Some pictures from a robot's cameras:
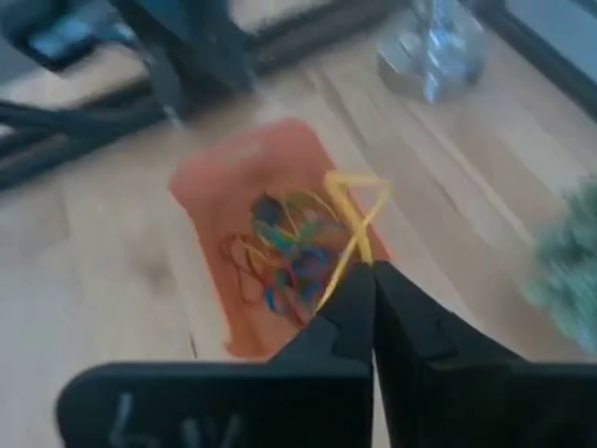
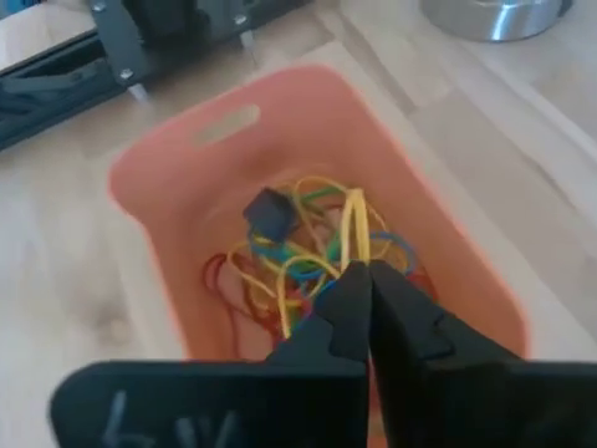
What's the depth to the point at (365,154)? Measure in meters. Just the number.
0.237
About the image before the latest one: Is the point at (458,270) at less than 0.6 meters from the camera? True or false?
true
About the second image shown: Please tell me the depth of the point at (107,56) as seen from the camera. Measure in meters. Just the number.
0.352
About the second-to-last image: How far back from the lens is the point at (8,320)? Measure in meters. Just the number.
0.415
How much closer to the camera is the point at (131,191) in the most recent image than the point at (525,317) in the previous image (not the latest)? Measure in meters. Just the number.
0.112
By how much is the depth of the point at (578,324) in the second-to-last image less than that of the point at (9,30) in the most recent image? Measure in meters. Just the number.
0.174
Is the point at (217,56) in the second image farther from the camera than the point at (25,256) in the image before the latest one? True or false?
false
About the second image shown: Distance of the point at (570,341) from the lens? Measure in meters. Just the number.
0.210
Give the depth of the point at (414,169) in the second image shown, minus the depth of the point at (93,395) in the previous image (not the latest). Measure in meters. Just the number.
0.153
